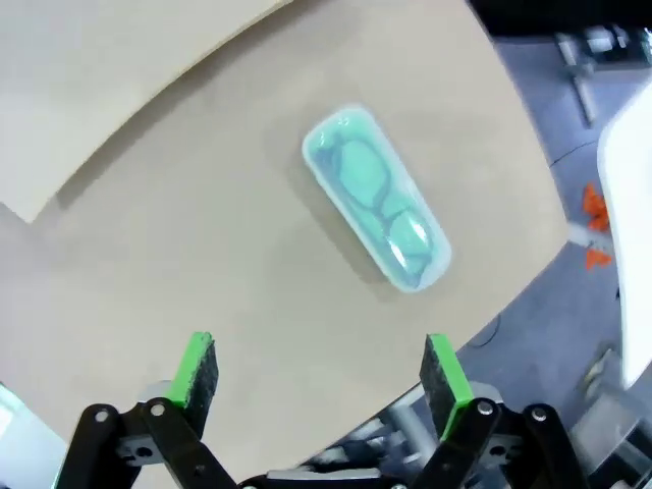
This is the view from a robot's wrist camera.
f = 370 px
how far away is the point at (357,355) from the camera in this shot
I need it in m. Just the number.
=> 0.342
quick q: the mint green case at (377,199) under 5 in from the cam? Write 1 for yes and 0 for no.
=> 0
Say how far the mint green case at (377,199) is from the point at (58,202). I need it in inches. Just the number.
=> 10.3
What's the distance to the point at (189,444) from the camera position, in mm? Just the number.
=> 80
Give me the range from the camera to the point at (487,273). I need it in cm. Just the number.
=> 35.4
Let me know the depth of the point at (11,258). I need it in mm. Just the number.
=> 239
